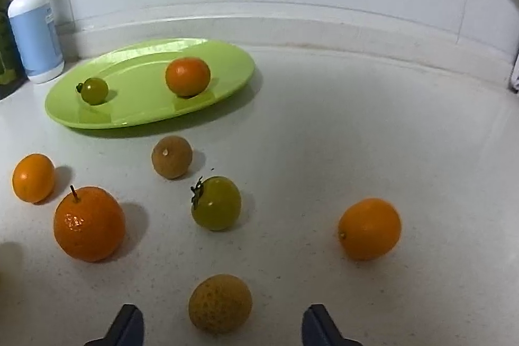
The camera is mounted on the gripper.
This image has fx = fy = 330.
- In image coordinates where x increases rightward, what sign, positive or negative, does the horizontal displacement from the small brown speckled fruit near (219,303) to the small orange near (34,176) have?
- negative
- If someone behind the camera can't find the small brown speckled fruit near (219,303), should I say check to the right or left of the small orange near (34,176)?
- right
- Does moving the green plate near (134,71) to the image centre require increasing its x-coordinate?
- yes
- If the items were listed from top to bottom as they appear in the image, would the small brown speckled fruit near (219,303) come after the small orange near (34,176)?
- yes
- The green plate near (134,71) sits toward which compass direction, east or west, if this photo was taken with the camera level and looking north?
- west
